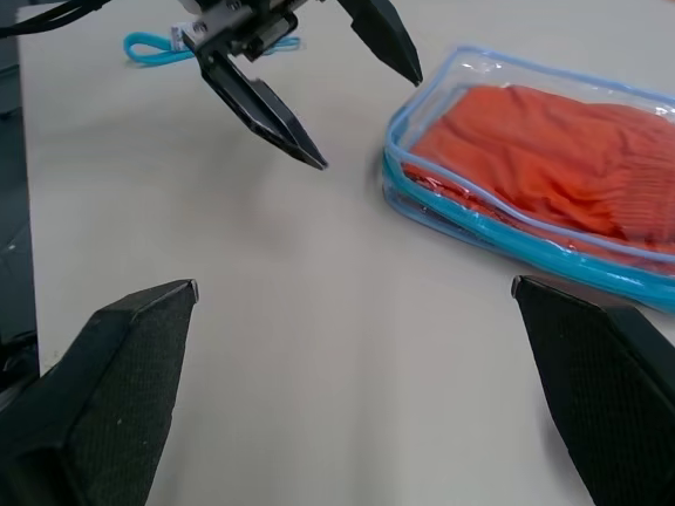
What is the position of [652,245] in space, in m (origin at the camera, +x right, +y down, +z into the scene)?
(0.178, -0.004, 0.259)

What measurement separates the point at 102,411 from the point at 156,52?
454 millimetres

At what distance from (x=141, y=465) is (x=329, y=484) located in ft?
0.469

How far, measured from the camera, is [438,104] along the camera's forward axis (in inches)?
14.52

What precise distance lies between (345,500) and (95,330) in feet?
0.519

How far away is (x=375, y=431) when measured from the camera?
0.210 metres

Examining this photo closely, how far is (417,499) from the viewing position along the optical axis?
19.1 cm

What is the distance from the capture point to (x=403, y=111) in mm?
311

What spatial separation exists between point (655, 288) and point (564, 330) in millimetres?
199

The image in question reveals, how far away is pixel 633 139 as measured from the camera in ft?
0.994

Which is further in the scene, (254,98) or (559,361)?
(254,98)

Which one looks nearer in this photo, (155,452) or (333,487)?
(155,452)

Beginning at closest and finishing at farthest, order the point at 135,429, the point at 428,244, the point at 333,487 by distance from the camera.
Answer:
1. the point at 135,429
2. the point at 333,487
3. the point at 428,244

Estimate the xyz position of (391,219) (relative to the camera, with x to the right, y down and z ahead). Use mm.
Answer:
(35, -22, 299)

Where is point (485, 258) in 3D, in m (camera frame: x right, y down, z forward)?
(0.089, 0.003, 0.277)

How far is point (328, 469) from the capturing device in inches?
7.88

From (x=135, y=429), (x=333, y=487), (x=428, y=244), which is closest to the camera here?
(x=135, y=429)

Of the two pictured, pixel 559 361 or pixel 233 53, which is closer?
pixel 559 361

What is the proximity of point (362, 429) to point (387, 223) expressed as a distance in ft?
0.438

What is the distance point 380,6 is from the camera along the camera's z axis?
0.242 metres

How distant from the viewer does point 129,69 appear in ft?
1.410

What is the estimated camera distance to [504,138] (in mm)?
311

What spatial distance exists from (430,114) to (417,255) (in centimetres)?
13.3
